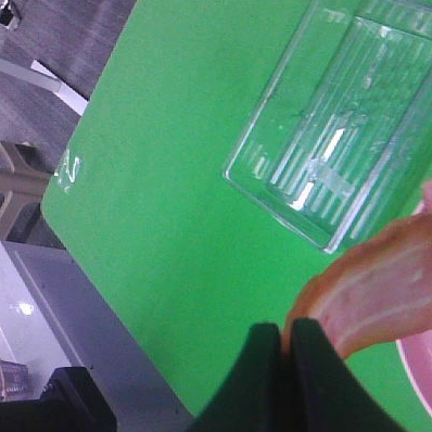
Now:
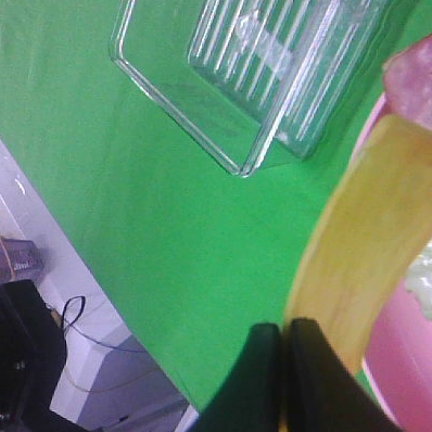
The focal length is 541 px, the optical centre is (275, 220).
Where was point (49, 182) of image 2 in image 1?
[114, 281]
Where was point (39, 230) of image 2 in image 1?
[36, 354]
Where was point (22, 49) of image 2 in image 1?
[106, 178]
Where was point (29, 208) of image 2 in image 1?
[27, 332]
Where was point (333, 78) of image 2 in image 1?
[377, 199]
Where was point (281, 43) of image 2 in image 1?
[340, 175]
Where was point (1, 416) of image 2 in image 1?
out of view
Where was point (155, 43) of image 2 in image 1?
[242, 174]
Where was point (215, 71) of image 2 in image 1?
[285, 194]
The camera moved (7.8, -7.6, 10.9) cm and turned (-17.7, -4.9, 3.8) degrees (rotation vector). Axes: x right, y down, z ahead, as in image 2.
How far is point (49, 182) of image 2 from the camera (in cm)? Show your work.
Match in image 1: (114, 281)
Lens distortion: small
With the camera's turn undone = (114, 281) rotated by (17.7, 4.9, -3.8) degrees = (161, 122)
Parallax in x = 161 − 49 = 112 px
Pixels from centre = 161 − 275 = -114 px
Depth = (focal length × move right − pixels from centre × move ahead) ÷ parallax = (541 × 7.8 − (-114) × 10.9) ÷ 112 = (4219.8 − (-1242.6)) ÷ 112 = 5462.4 ÷ 112 = 48.8 cm
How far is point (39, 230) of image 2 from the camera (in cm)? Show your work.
Match in image 1: (36, 354)
Lens distortion: small
With the camera's turn undone = (36, 354) rotated by (17.7, 4.9, -3.8) degrees = (99, 196)
Parallax in x = 99 − 39 = 60 px
Pixels from centre = 99 − 275 = -176 px
Depth = (focal length × move right − pixels from centre × move ahead) ÷ parallax = (541 × 7.8 − (-176) × 10.9) ÷ 60 = (4219.8 − (-1918.4)) ÷ 60 = 6138.2 ÷ 60 = 102.3 cm
